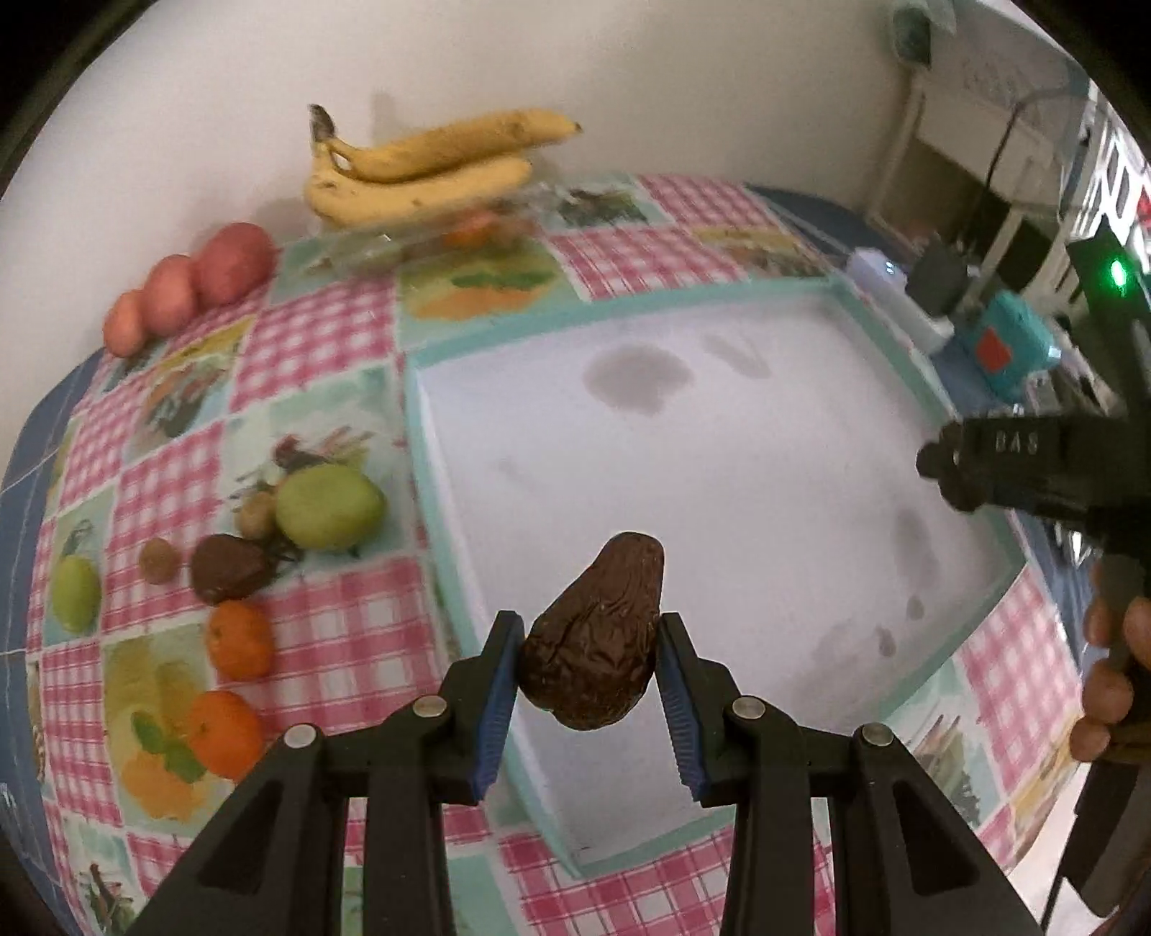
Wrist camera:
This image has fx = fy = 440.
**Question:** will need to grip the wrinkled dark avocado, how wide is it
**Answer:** approx. 3.0 cm

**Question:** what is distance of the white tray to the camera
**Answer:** approx. 19.8 cm

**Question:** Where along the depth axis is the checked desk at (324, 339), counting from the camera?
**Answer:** approx. 22.8 cm

